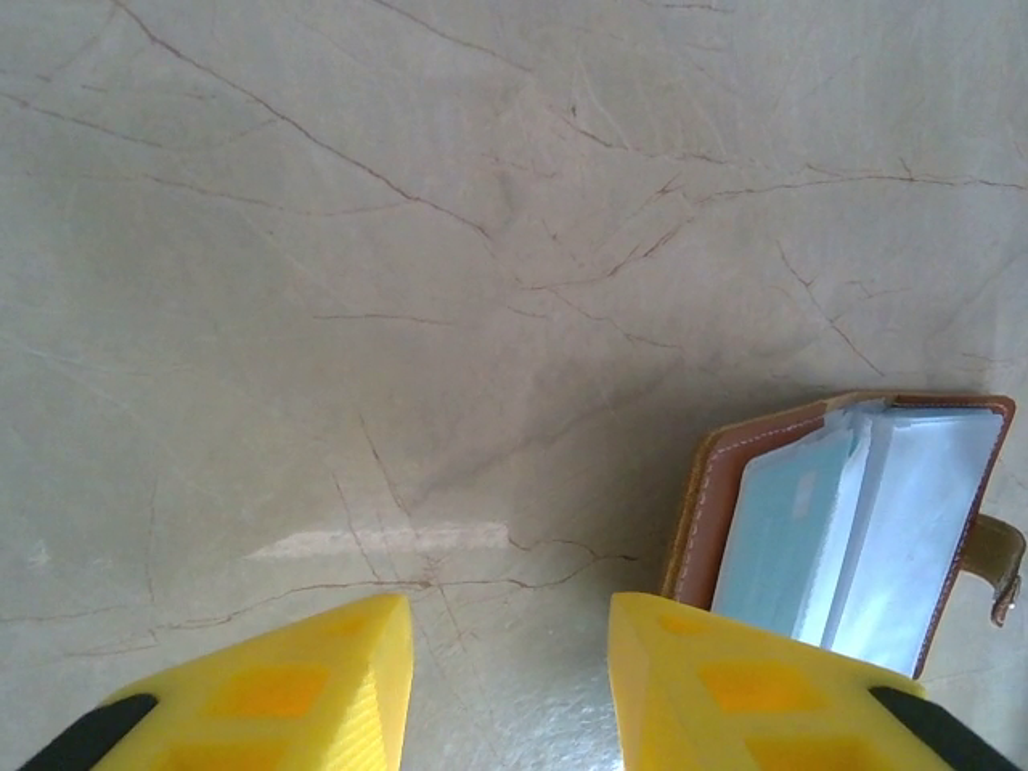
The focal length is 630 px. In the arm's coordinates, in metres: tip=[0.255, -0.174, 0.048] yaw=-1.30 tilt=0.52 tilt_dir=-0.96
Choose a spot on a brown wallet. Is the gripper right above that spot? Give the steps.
Brown wallet: at (990, 550)
Where the gripper would land: (428, 531)
Offset right in the image ~ 0.180 m
Offset up in the image ~ -0.047 m
Image right, in the arm's axes = (cos(yaw), sin(yaw)) = (cos(-1.30), sin(-1.30)) = (0.267, -0.964)
Image up, in the arm's axes = (-sin(yaw), cos(yaw)) = (0.964, 0.267)
Move = offset right * image right + offset up * image up = 0.180 * (0.267, -0.964) + (-0.047) * (0.964, 0.267) = (0.003, -0.186) m
New position = tip + move = (0.255, -0.174) + (0.003, -0.186) = (0.258, -0.360) m
Distance to move = sqrt(0.003**2 + (-0.186)**2) = 0.186 m
Lined up (within 0.02 m)? 0.186 >= 0.02, so no
